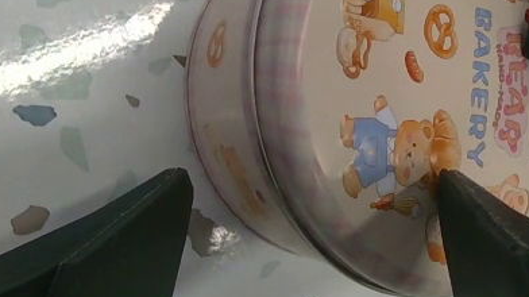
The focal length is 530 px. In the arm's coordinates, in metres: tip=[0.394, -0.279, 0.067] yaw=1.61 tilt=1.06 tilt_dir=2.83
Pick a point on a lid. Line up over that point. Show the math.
Lid: at (393, 76)
Going straight down, the gripper lands at: (311, 180)
Error right in the image ≈ 0.014 m
Error up in the image ≈ 0.028 m
Image right, in the arm's axes = (cos(yaw), sin(yaw)) = (cos(1.61), sin(1.61)) = (-0.039, 0.999)
Image up, in the arm's axes = (-sin(yaw), cos(yaw)) = (-0.999, -0.039)
Move = error right × image right + error up × image up = 0.014 × (-0.039, 0.999) + 0.028 × (-0.999, -0.039) = (-0.029, 0.013) m
Target = tip + move = (0.394, -0.279) + (-0.029, 0.013) = (0.365, -0.266) m
Distance to move = √((-0.029)² + 0.013²) = 0.032 m
Lined up already (within 0.02 m)? 0.032 ≥ 0.02, so no
